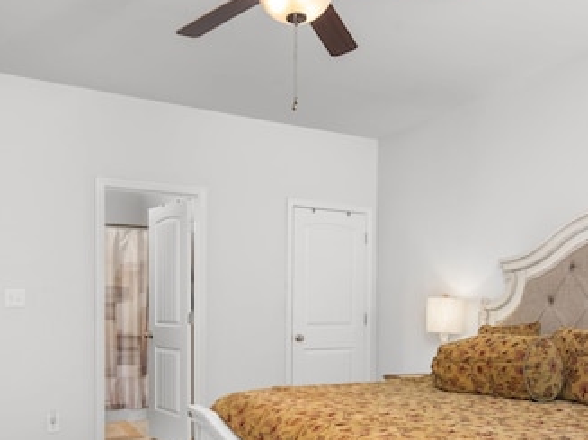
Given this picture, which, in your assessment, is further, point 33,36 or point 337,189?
point 337,189

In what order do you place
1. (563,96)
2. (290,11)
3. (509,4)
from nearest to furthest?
(290,11), (509,4), (563,96)

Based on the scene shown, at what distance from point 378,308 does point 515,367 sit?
245 centimetres

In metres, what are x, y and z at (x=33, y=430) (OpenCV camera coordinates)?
(-1.64, 1.32, 3.82)

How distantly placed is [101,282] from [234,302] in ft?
3.29

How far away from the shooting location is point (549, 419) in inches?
89.8

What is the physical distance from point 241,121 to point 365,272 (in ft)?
5.27

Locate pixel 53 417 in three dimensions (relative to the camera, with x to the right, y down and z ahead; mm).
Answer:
(-1536, 1262, 3889)

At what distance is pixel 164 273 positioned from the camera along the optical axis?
494 centimetres

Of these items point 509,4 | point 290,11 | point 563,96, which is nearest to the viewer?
point 290,11

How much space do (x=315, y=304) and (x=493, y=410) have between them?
261 centimetres

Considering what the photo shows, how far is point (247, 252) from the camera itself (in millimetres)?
4737

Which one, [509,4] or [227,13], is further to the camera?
[509,4]

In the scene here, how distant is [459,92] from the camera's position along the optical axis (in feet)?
13.9

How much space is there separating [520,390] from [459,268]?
172 cm

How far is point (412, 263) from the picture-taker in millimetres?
4887

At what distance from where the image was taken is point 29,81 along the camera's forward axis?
4.05 metres

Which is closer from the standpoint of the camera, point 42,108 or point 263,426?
point 263,426

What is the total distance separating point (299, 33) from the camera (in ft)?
11.0

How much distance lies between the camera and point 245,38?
11.3 feet

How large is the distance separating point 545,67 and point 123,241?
13.2 feet

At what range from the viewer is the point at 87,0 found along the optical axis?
119 inches

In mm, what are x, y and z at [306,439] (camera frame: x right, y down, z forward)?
(44, 758, 2113)
